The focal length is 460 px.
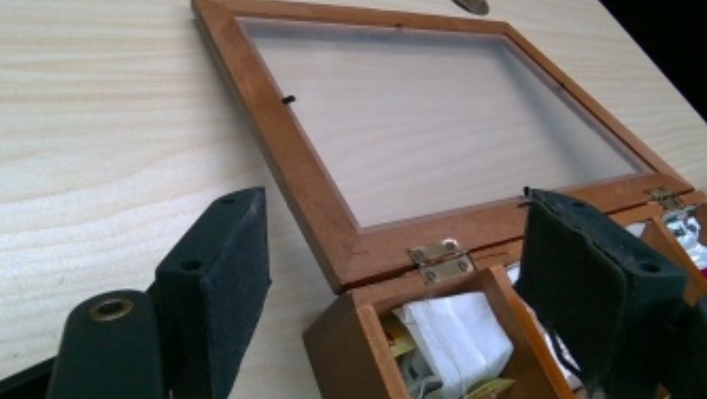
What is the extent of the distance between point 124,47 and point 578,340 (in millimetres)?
239

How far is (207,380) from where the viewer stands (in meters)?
0.073

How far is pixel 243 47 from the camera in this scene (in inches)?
9.16

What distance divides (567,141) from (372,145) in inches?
7.01

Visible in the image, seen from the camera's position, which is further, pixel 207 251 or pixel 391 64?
pixel 391 64

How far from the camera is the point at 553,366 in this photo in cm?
16.5

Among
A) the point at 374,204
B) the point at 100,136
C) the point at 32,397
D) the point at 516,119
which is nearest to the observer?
the point at 32,397

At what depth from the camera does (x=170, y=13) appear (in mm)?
257

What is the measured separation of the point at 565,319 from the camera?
0.277ft

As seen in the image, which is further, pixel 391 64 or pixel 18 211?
pixel 391 64

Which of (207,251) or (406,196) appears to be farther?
(406,196)

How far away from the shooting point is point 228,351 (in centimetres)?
7.7

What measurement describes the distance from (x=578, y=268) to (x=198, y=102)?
201 millimetres

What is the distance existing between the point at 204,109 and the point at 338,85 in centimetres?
8.5

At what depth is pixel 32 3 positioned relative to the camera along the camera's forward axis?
0.736ft

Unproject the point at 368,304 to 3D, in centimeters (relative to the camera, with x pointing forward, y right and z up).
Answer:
(15.0, 0.5, -3.4)

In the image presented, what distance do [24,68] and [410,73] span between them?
0.719ft

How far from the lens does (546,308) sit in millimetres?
91

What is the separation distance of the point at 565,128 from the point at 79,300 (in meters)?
0.344

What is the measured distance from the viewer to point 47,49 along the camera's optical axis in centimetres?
21.4

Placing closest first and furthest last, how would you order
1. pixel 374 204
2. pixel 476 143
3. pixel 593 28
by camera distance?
pixel 374 204 < pixel 476 143 < pixel 593 28

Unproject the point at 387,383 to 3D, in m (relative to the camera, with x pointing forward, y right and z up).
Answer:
(0.138, 0.010, -0.055)

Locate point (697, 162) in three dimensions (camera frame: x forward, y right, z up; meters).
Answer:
(0.427, 0.324, 0.035)
